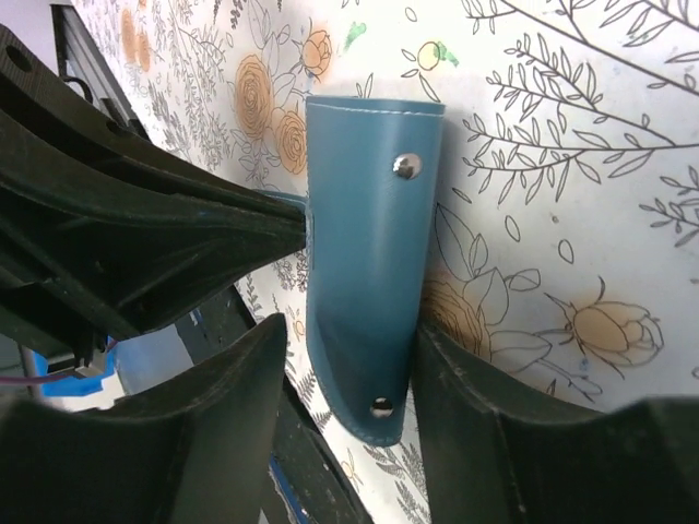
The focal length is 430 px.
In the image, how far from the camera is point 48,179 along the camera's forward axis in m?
0.115

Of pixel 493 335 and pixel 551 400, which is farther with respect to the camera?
pixel 493 335

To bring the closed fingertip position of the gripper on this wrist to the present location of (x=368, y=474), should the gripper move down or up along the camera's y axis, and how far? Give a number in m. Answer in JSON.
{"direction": "down", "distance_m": 0.076}

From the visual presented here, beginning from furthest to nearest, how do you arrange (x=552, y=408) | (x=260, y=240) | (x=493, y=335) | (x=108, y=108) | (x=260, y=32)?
(x=108, y=108), (x=260, y=32), (x=260, y=240), (x=493, y=335), (x=552, y=408)

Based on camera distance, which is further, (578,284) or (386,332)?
(386,332)

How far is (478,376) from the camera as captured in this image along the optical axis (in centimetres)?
9.0

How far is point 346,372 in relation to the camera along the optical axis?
13.9 centimetres

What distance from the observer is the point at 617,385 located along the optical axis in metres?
0.103

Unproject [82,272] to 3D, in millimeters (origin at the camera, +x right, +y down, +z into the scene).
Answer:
(-88, 2, 140)

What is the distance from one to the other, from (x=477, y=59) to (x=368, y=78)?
44mm

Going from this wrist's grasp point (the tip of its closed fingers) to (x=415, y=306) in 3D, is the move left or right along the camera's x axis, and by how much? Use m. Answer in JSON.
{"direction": "right", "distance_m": 0.022}

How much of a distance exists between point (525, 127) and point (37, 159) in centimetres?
13.0

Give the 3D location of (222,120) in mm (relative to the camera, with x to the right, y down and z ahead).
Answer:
(-73, -83, 242)

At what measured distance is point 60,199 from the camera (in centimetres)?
11.6

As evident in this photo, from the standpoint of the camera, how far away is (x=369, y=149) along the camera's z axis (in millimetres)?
112

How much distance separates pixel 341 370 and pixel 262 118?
0.433 feet

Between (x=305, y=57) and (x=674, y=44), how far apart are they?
12.8 centimetres

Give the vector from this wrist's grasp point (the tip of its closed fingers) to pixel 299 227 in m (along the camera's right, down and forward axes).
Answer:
(-0.020, -0.036, 0.032)

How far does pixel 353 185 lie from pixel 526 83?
0.051 metres

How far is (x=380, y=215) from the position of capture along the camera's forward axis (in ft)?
0.386

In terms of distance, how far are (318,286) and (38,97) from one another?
10.2cm

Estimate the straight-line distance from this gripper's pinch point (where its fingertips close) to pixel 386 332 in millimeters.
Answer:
23

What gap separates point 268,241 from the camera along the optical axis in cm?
17.4

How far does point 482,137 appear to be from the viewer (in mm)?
119

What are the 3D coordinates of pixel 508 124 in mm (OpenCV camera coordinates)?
(42, -37, 112)

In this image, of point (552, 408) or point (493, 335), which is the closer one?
point (552, 408)

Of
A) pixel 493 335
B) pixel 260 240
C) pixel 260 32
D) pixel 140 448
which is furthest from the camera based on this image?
pixel 260 32
